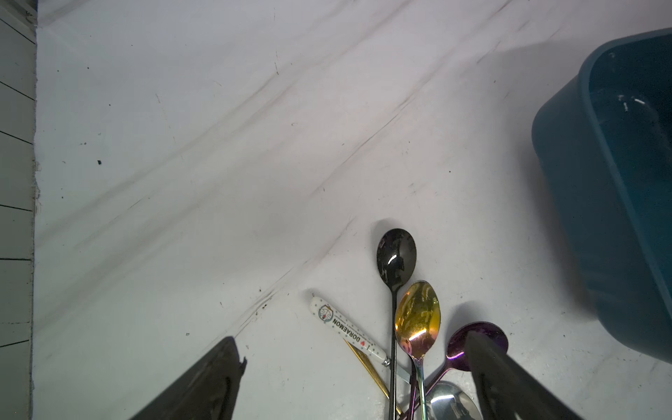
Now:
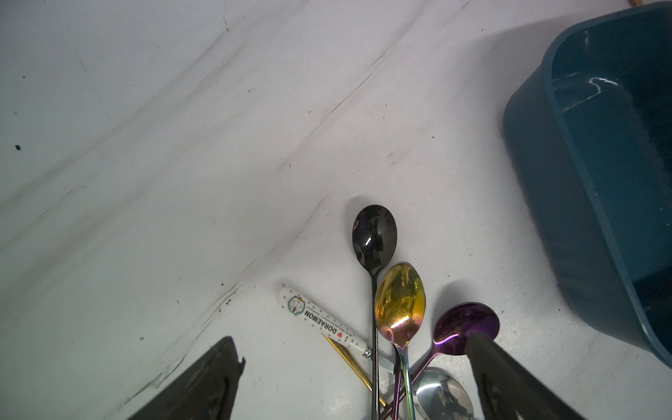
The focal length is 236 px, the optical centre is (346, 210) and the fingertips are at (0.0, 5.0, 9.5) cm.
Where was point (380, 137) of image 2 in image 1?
[403, 169]
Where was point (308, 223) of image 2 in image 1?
[337, 241]
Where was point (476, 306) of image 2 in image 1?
[487, 325]
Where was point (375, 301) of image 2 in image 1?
[396, 314]
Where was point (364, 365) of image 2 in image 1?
[383, 373]
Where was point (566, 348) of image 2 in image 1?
[571, 373]
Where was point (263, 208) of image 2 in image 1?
[299, 225]
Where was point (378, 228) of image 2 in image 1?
[400, 249]
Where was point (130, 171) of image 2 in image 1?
[189, 187]
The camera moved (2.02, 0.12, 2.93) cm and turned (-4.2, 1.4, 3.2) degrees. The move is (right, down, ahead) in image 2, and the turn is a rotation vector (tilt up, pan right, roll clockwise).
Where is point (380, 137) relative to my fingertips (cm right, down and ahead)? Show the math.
Match in image 1: (403, 169)
Lens distortion: small
With the camera's turn undone = (403, 169) rotated by (4.2, -1.4, -3.2) degrees = (395, 148)
Disparity in x = 395 - 380 = 15 px
Pixels from centre = 395 - 346 = 49 px
Depth = (focal length · move right - pixels from centre · move ahead) / disparity = (236 · 2.02 - 49 · 2.93) / 15 = (476.72 - 143.57) / 15 = 333.15 / 15 = 22.2 cm
Right of the camera ≈ 3.2 cm
Down from the camera ≈ -6.5 cm
From the fingertips = (right, down, depth) - fingertips = (3.2, -6.5, 22.2) - (0.0, 5.0, 9.5) = (3.2, -11.5, 12.7) cm
Between the fingers? no
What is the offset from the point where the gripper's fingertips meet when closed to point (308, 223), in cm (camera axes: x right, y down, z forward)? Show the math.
Match in image 1: (337, 241)
Lens distortion: small
With the camera's turn undone = (337, 241) rotated by (4.2, -1.4, -3.2) degrees = (333, 224)
Disparity in x = 333 - 308 = 25 px
Pixels from centre = 333 - 346 = -13 px
Depth = (focal length · move right - pixels from centre · move ahead) / disparity = (236 · 2.02 - (-13) · 2.93) / 25 = (476.72 - (-38.09)) / 25 = 514.81 / 25 = 20.6 cm
Right of the camera = (x - centre x) · depth / focal length = (308 - 346) · 20.6 / 236 = -3.3 cm
Down from the camera = (y - centre y) · depth / focal length = (223 - 210) · 20.6 / 236 = 1.1 cm
From the fingertips = (right, down, depth) - fingertips = (-3.3, 1.1, 20.6) - (0.0, 5.0, 9.5) = (-3.3, -3.9, 11.1) cm
Between the fingers? no
